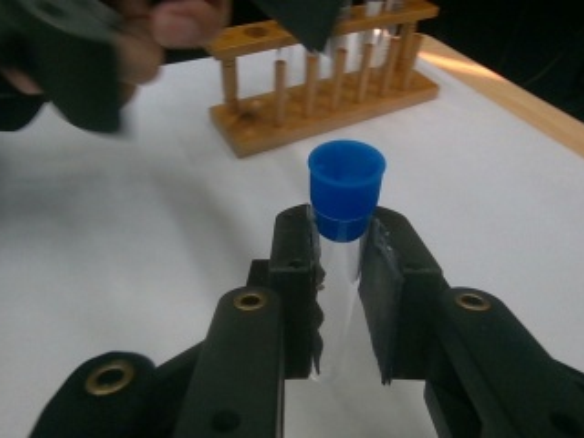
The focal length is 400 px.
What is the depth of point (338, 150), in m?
0.071
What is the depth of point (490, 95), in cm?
48.5
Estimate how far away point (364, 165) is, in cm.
7.1
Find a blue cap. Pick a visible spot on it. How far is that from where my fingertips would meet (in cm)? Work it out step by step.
Where the fingertips would meet: pixel (329, 241), depth ~ 11.2 cm
Blue cap: pixel (345, 163), depth ~ 7.2 cm
Forward = object depth - fingertip depth = 7.2 - 11.2 = -4.0 cm
Right of the fingertips ~ 0.0 cm
Down from the fingertips ~ -1.6 cm
Distance = sqrt(forward**2 + right**2 + down**2) = sqrt((-4.0)**2 + 0.0**2 + (-1.6)**2) = 4.3 cm
